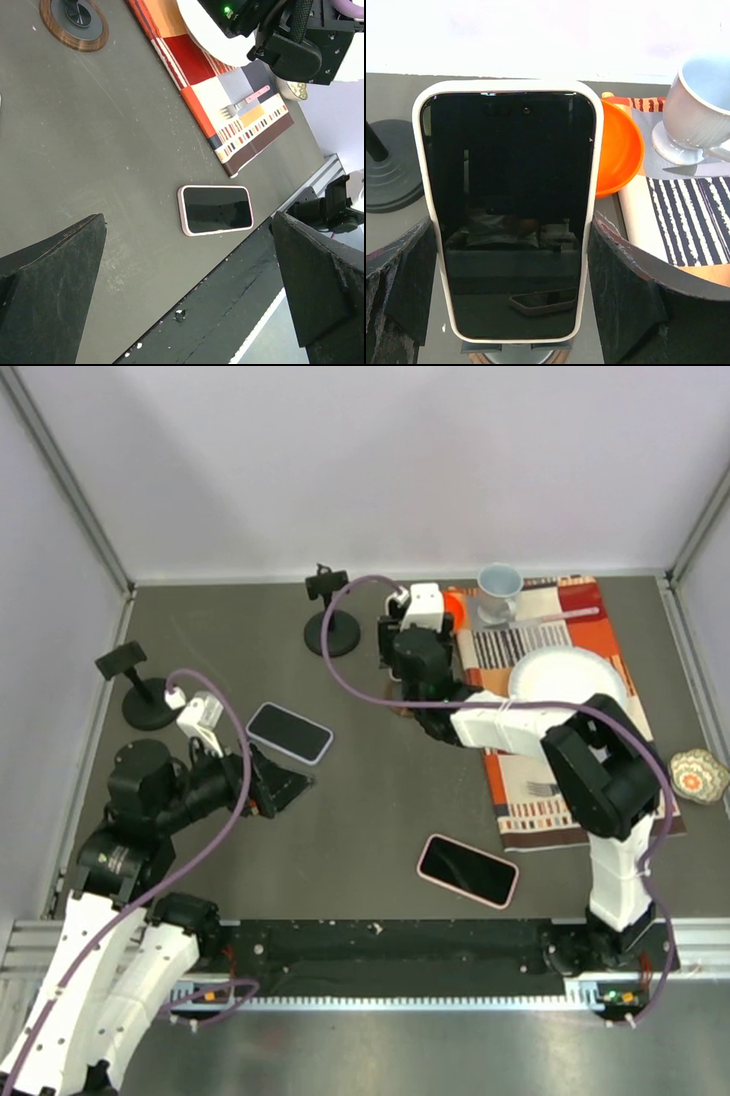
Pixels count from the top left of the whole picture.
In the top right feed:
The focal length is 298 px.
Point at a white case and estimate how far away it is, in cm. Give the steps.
Location: (509, 205)
Opposite edges: (430, 215), (592, 215)
Apparent size = 592 − 430 = 162 px
True size ≈ 7.5 cm
Distance = focal length × true size / apparent size = 298 × 7.5 / 162 = 13.8 cm
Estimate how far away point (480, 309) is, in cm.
16.6
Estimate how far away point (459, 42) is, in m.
0.388
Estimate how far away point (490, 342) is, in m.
0.180
